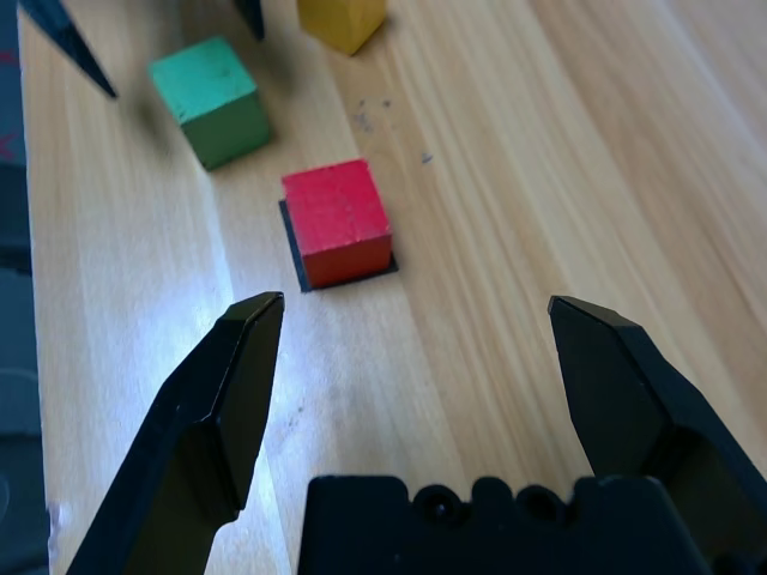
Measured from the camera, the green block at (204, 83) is 226 millimeters away.
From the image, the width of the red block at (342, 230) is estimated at 39 millimeters.
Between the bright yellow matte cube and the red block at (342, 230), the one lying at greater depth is the bright yellow matte cube.
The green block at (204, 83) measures 40 millimeters across.
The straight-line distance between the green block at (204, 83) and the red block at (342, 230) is 103 millimeters.
